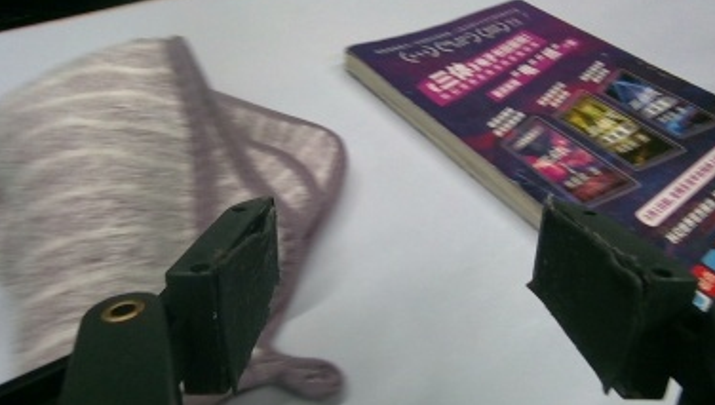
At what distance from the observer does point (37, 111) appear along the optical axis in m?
0.144

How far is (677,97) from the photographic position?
267 millimetres

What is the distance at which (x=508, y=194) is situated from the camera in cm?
21.4

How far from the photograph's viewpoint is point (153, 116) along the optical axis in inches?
6.00

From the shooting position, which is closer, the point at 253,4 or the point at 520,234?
the point at 520,234

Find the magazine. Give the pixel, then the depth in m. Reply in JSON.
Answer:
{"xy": [573, 116], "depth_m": 0.252}

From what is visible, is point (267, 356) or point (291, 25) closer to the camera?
point (267, 356)

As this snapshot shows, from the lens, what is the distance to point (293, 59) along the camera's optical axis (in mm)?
301

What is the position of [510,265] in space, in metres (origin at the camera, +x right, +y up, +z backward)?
(0.072, -0.029, -0.192)

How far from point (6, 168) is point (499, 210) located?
20.7cm

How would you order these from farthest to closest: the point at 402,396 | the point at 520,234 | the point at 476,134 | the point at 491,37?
the point at 491,37, the point at 476,134, the point at 520,234, the point at 402,396

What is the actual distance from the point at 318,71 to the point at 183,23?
0.131 meters

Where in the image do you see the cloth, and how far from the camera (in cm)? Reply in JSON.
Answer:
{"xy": [86, 173], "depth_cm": 13.8}

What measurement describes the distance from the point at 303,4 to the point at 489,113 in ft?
0.671

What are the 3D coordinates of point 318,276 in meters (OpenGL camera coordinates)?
(-0.017, -0.033, -0.187)

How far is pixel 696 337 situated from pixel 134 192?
0.151m

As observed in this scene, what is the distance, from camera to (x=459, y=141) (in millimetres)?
231

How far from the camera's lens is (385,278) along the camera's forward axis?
187 millimetres

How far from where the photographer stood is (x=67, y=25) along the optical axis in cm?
33.1
